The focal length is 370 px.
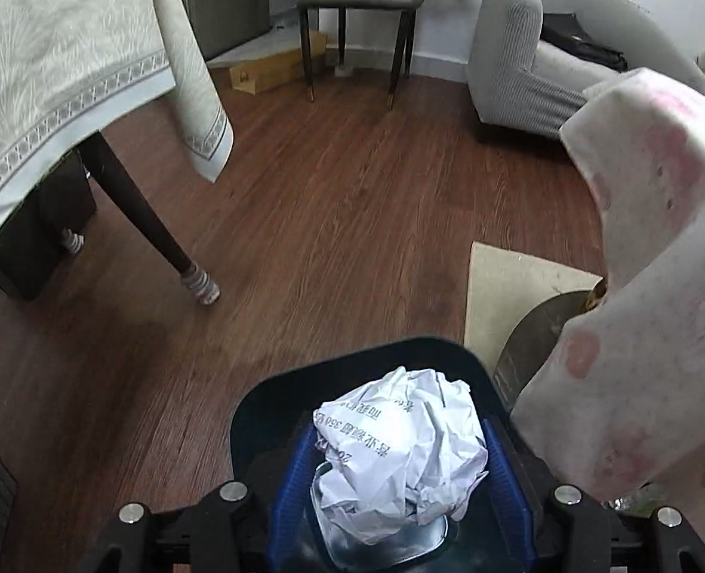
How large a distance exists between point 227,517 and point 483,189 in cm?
97.6

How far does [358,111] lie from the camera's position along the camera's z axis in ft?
3.903

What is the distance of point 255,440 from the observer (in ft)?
0.998

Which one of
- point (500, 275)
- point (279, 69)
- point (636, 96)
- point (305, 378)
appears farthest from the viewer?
point (279, 69)

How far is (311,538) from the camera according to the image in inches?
16.27

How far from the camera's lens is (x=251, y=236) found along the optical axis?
31.64 inches

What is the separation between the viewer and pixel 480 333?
638mm

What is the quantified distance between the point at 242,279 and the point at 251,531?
2.292 feet

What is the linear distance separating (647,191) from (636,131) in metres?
0.040

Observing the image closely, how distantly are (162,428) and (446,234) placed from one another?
0.695m

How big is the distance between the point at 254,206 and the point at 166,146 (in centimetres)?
57.6

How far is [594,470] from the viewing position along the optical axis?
0.177 metres

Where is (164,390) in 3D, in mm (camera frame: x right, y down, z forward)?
(-344, 175, 580)

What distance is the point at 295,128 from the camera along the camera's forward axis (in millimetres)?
1123

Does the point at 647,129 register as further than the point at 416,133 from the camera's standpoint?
No

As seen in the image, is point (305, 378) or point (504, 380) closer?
point (305, 378)

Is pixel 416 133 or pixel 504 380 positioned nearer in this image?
pixel 504 380

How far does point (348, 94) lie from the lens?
51.30 inches

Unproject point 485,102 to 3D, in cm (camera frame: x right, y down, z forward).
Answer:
(37.3, -55.8, 94.3)

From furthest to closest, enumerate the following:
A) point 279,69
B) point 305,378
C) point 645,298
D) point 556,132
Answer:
point 279,69 > point 556,132 > point 305,378 > point 645,298

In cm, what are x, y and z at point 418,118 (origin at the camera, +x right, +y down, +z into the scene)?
(21.2, -58.8, 116.6)

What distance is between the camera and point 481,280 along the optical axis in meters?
0.716

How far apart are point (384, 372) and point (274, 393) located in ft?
0.345
